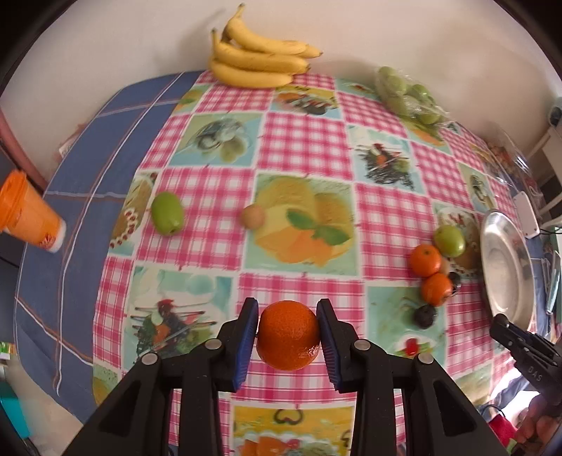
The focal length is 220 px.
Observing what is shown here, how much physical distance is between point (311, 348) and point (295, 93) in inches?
16.08

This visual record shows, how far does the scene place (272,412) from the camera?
0.521 ft

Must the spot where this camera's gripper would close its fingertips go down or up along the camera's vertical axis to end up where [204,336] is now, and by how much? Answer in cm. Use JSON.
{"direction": "down", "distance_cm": 4.9}

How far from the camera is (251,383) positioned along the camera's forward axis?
0.168 m

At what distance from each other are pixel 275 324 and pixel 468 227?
35.0 centimetres

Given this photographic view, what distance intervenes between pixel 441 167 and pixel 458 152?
11.8 centimetres

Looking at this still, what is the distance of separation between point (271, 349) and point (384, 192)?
0.800ft

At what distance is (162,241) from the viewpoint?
211 mm

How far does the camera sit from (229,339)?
0.260 ft

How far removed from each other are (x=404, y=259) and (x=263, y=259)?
0.164 m

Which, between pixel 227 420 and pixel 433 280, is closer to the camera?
pixel 227 420

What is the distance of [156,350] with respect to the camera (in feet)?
0.553

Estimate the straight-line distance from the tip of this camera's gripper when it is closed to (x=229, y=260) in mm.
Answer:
99

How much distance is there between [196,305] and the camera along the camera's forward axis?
7.50 inches

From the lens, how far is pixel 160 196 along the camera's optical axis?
0.197 metres

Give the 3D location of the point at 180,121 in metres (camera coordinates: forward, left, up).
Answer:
(0.280, 0.172, 0.206)

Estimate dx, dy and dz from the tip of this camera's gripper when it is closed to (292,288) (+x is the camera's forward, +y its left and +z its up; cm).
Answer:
(7.5, -0.7, -0.5)

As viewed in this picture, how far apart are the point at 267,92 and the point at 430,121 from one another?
0.350 meters

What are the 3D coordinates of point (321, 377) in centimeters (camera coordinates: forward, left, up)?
(17.5, -3.5, -12.4)

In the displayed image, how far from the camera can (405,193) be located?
0.262 meters

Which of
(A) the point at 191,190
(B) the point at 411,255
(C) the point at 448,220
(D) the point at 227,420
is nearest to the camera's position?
(D) the point at 227,420

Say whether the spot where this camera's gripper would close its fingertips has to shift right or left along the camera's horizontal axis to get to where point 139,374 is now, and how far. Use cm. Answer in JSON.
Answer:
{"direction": "left", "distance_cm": 5.0}

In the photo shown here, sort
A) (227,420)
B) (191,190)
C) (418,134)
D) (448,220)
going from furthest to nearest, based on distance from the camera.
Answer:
(418,134)
(448,220)
(191,190)
(227,420)

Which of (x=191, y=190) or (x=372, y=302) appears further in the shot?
(x=191, y=190)

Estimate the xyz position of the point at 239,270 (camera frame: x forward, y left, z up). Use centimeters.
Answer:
(20.7, 4.5, -2.3)

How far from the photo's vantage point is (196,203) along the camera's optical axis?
23.0 cm

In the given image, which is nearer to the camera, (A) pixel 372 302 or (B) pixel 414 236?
(A) pixel 372 302
